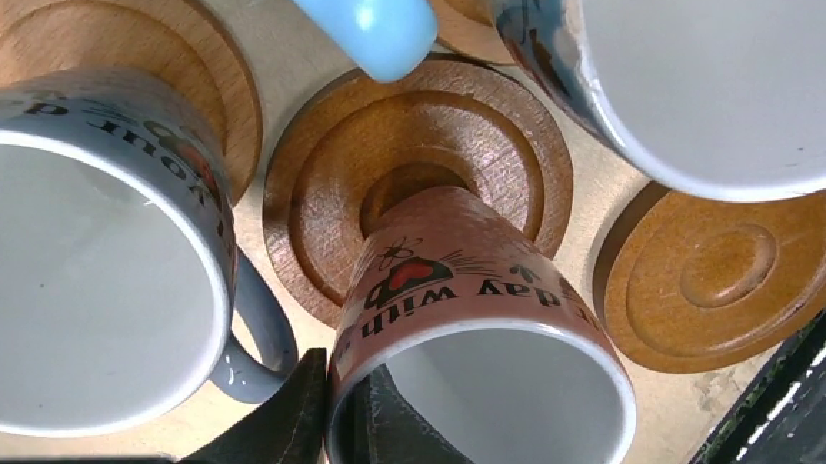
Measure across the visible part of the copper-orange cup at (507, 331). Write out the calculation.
Actual size ≈ 5.7 cm
Edges: (336, 340), (600, 327)
Size in pixels = sqrt((600 - 336)^2 + (340 - 327)^2) = 264 px
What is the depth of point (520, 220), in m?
0.200
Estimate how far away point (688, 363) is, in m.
0.248
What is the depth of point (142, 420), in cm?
11.9
